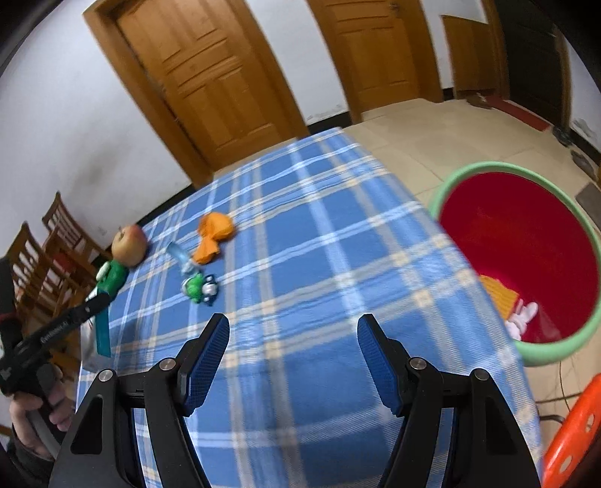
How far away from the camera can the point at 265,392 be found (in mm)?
144

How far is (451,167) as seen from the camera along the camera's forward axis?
3.105 ft

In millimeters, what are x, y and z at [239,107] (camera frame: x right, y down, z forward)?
(-438, -1176, 1511)

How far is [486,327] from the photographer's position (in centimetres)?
11.0

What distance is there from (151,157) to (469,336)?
76.35 inches

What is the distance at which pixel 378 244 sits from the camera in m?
0.18

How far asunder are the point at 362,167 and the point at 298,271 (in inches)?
6.11

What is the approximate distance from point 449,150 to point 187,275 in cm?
143.9

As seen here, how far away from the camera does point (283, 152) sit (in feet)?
1.20

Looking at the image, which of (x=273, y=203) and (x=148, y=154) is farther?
(x=148, y=154)

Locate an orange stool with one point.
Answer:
[575, 432]

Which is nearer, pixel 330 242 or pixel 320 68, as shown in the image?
pixel 330 242

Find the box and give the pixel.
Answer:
[100, 334]

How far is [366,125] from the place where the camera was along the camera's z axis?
4.922 ft

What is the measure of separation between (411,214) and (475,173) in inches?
5.51

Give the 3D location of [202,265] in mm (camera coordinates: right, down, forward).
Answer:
(-109, 10, 256)

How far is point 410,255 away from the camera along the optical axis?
0.17m

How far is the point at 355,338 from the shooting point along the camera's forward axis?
0.482ft

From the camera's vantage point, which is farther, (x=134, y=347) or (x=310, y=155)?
(x=310, y=155)
